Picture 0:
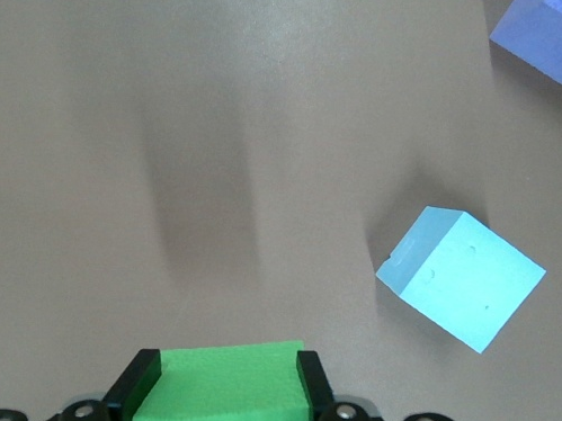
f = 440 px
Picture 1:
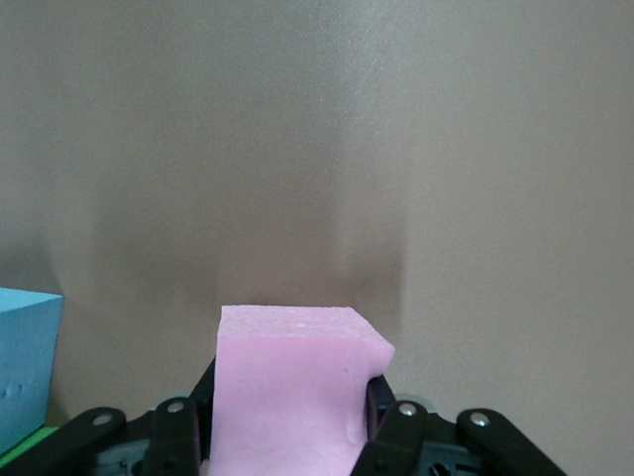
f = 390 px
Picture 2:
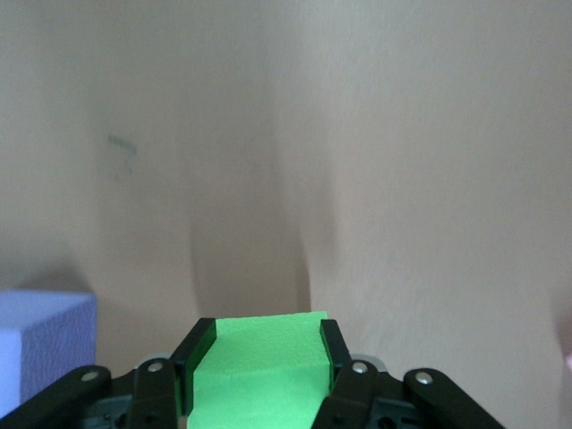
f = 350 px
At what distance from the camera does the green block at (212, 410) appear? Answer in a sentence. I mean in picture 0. The green block at (212, 410) lies at roughly 5.0 inches from the camera.
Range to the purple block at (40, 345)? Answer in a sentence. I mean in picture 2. The distance between the lens and the purple block at (40, 345) is 7.0 inches.
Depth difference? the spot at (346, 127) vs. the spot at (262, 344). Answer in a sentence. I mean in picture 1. Taking the spot at (262, 344) as the reference, the spot at (346, 127) is farther away by 2.4 inches.
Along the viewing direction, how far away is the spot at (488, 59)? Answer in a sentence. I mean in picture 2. The camera sees the spot at (488, 59) at a depth of 8.0 inches.
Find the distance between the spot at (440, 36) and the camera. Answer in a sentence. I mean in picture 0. Measured from the camera, the spot at (440, 36) is 12.0 inches away.
